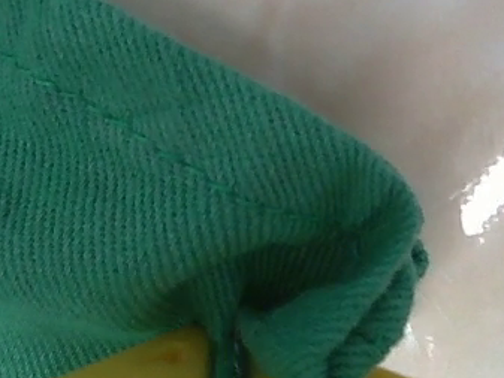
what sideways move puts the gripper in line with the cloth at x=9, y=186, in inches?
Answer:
Probably 1.4 in to the left.
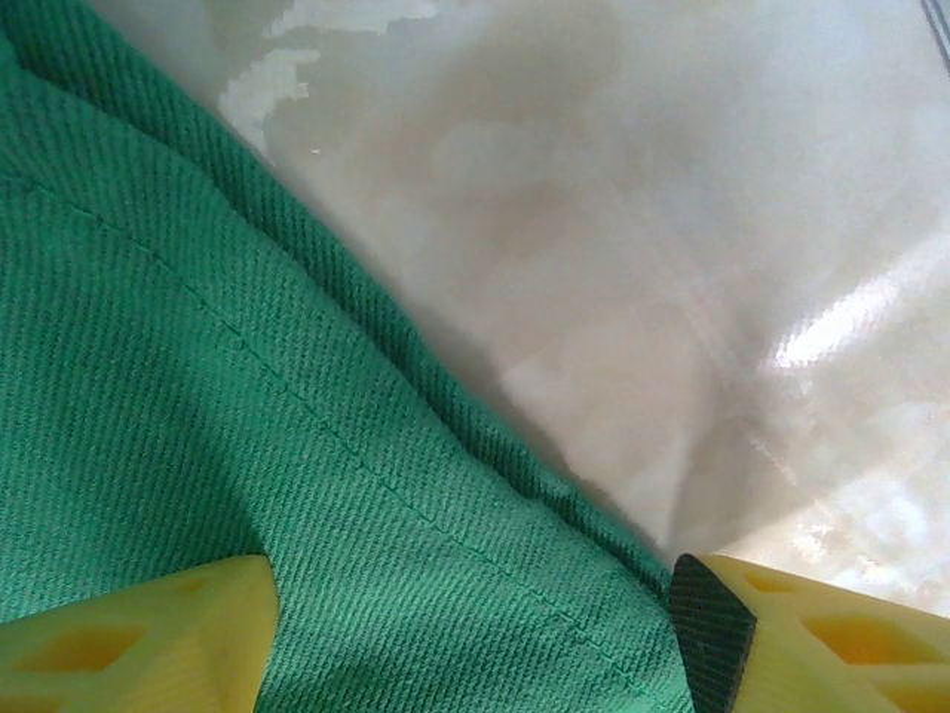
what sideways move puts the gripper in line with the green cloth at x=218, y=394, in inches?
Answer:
Probably 1.3 in to the left.
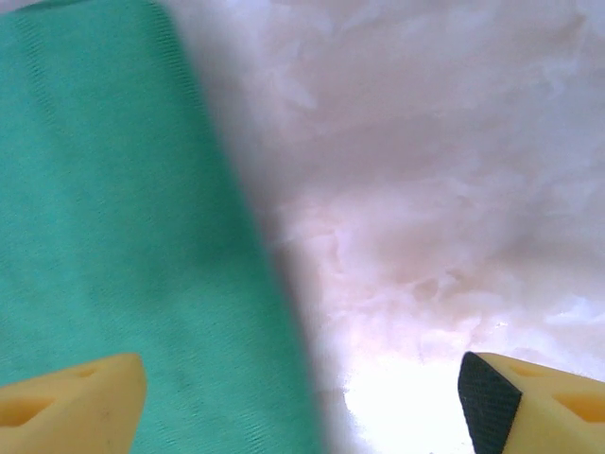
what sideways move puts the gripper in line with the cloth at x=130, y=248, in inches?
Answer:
Probably 2.9 in to the left.
